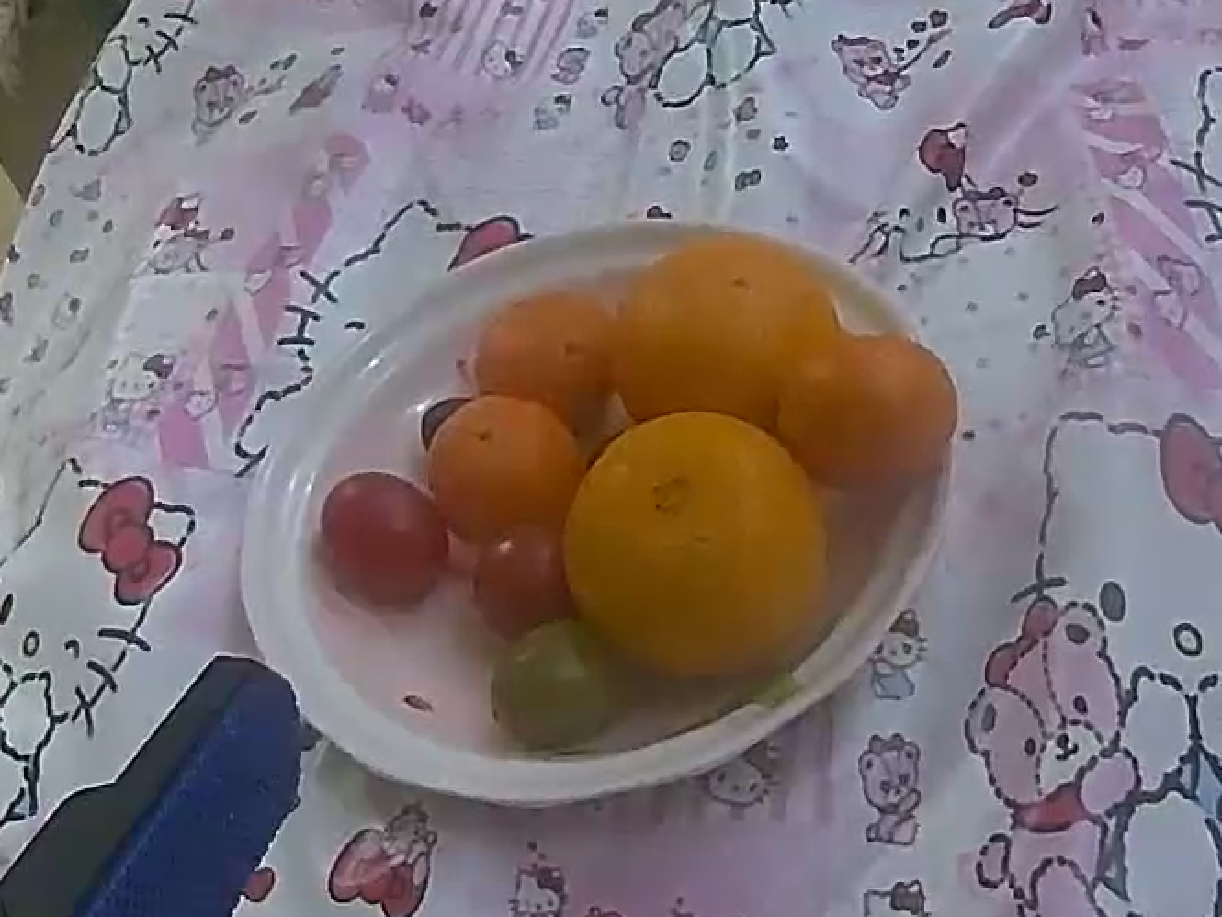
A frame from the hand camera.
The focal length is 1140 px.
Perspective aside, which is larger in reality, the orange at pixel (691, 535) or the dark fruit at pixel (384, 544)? orange
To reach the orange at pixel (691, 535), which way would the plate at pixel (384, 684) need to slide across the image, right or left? right
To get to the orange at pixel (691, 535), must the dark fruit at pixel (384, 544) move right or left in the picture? right
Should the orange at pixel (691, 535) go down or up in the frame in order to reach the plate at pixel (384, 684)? down
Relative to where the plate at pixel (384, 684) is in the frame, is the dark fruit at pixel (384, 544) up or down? up
